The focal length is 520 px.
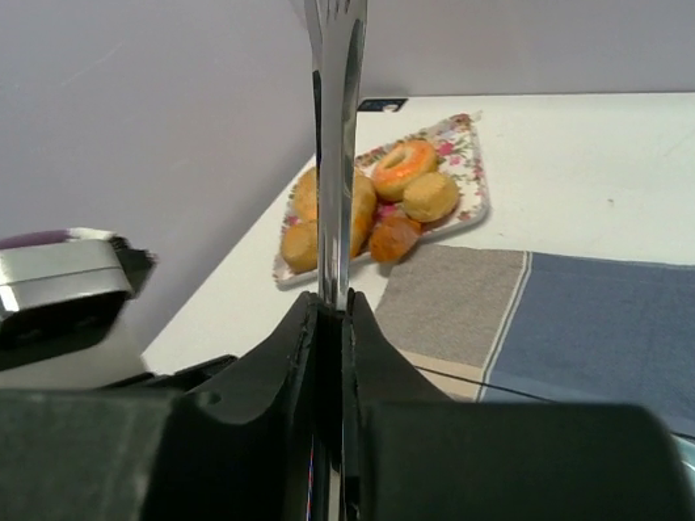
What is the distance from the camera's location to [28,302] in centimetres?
16.2

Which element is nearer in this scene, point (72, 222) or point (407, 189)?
point (407, 189)

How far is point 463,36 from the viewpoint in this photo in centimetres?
67.7

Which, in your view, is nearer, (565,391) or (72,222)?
(565,391)

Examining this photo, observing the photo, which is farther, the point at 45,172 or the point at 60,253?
the point at 45,172

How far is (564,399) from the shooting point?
0.402 meters

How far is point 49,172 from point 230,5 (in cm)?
36.0

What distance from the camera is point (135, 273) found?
192mm

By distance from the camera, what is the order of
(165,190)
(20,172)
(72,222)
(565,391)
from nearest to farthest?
(565,391) → (20,172) → (72,222) → (165,190)

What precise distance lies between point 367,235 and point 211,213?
1.044 ft

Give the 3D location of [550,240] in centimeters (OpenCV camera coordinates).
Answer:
(20.3, -2.0, 51.0)

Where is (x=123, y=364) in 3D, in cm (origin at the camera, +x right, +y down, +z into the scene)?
(-9.3, 4.3, 21.6)

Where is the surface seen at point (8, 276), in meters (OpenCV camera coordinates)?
(-0.107, 0.005, 0.163)

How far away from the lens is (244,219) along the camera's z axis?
867 millimetres

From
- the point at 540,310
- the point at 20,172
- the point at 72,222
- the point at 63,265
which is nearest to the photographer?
the point at 63,265

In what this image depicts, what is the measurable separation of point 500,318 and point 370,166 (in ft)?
1.167

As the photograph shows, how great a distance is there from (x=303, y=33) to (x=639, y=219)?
0.629m

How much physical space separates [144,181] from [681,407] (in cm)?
69.3

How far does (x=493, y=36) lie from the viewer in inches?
25.47

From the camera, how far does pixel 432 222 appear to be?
0.607 metres

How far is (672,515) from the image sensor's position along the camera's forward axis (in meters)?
0.029

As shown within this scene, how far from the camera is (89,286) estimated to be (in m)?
0.175

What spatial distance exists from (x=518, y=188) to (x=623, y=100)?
16.5 centimetres
